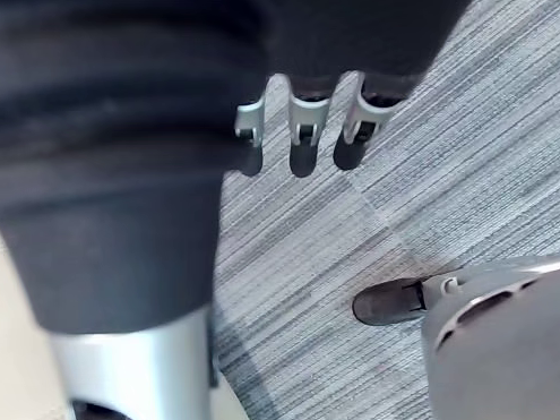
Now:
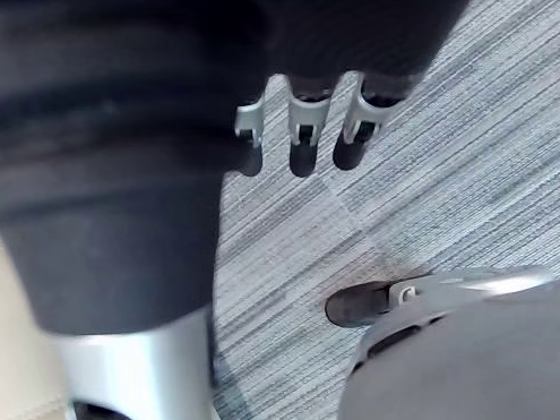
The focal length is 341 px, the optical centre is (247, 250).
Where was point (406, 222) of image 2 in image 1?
[435, 217]
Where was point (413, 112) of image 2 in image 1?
[438, 107]
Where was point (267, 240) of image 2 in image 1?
[291, 239]
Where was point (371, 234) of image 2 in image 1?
[398, 231]
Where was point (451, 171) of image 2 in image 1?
[481, 165]
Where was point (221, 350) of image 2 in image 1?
[246, 349]
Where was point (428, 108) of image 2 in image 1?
[454, 102]
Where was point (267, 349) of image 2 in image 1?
[293, 348]
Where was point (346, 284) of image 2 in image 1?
[374, 282]
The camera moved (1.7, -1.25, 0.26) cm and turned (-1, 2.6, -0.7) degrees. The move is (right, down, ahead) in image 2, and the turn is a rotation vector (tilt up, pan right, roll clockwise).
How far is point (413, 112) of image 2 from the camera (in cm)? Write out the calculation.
Same point in image 1: (438, 107)
Lens distortion: small
With the camera's turn undone = (438, 107) rotated by (1, -2.6, 0.7) degrees = (421, 106)
Disparity in x = 421 − 413 = 8 px, too small to triangulate
Depth ≈ 61.0 cm
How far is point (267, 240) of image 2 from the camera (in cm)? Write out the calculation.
Same point in image 1: (291, 239)
Lens distortion: small
With the camera's turn undone = (291, 239) rotated by (1, -2.6, 0.7) degrees = (276, 234)
Disparity in x = 276 − 267 = 9 px, too small to triangulate
Depth ≈ 65.9 cm
